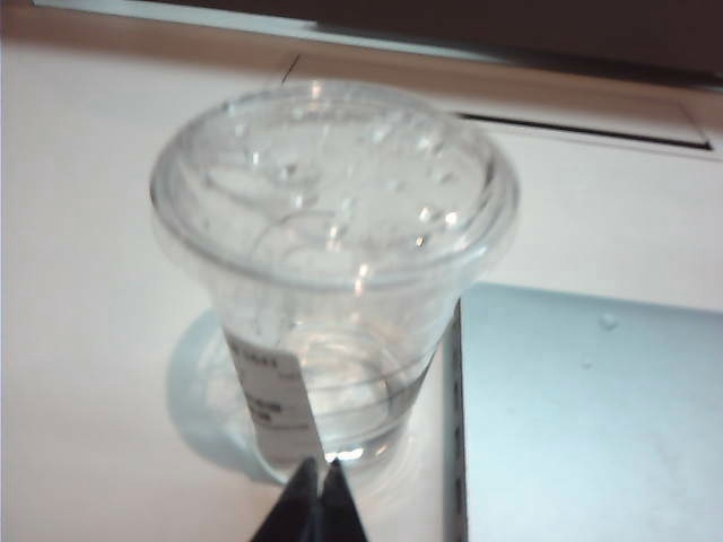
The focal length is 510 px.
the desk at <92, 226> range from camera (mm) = 300
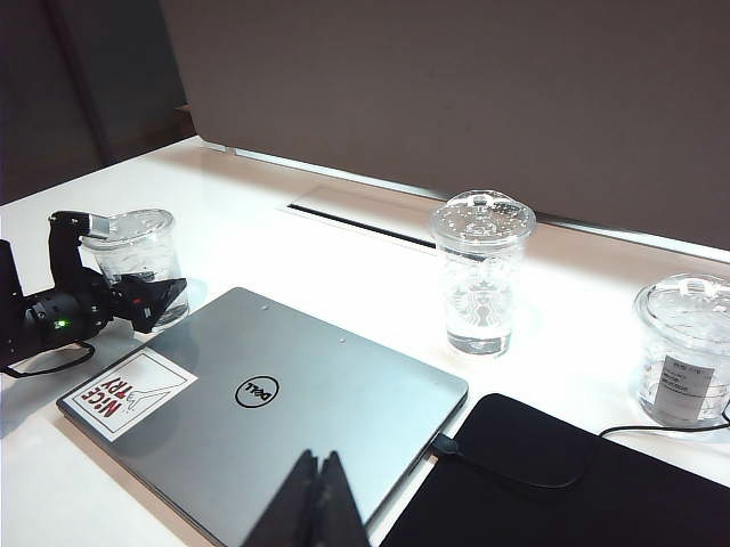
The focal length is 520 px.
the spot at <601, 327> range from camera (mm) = 553
